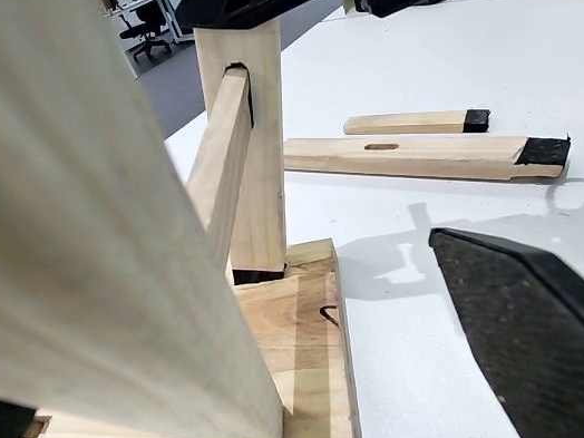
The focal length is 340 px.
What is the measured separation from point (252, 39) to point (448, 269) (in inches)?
5.01

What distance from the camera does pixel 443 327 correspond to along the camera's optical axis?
0.611ft

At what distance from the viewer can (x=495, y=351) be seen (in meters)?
0.070

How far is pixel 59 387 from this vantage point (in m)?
0.063

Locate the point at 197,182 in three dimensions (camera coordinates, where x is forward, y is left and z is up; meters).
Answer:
(0.099, 0.028, 0.011)

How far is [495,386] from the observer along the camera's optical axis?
0.070 metres

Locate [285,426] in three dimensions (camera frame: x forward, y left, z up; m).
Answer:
(0.152, 0.003, -0.095)

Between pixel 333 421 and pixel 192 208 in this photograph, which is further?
pixel 333 421

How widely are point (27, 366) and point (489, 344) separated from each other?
8.9cm

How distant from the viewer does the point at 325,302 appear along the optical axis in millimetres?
198

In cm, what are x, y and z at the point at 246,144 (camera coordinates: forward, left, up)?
(13.7, 1.8, 3.0)

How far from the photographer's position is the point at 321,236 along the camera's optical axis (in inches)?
10.82

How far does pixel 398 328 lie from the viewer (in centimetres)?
19.2

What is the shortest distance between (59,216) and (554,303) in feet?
0.256

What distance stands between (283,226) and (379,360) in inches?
3.50

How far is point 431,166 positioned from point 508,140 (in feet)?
0.192

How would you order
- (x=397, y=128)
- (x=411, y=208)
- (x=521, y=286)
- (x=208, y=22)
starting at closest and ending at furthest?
(x=521, y=286)
(x=208, y=22)
(x=411, y=208)
(x=397, y=128)

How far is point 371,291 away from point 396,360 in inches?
1.92

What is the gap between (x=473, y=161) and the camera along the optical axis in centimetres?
26.4

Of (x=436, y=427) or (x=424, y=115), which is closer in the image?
(x=436, y=427)

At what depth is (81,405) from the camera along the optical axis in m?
0.072

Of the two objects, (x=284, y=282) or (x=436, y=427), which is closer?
(x=436, y=427)

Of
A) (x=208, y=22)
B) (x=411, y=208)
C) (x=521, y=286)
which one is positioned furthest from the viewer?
(x=411, y=208)
